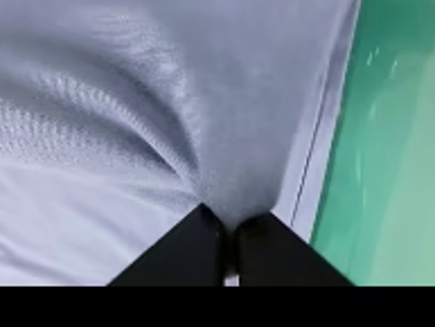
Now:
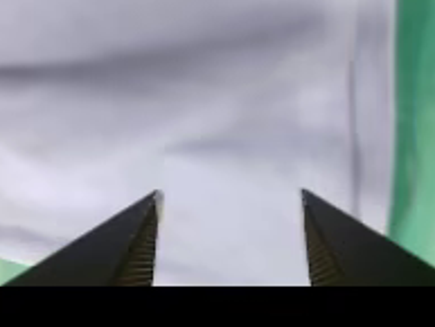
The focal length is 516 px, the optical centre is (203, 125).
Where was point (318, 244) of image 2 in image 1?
on the gripper
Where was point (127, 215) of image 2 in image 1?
on the gripper
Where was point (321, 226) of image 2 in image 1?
on the gripper
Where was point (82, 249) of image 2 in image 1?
on the gripper
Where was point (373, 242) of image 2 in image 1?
on the gripper
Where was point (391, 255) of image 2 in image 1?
on the gripper
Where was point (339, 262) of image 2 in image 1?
on the gripper
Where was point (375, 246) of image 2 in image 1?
on the gripper
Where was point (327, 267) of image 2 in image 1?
on the gripper
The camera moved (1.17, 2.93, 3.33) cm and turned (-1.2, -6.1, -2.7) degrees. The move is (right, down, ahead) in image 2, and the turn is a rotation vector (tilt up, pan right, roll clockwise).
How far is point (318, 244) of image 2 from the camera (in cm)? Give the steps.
In image 1: it moves with the camera, so can't triangulate
Depth by eye ~ 16.8 cm
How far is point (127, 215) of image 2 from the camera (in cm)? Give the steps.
In image 1: it moves with the camera, so can't triangulate
Depth by eye ~ 17.2 cm
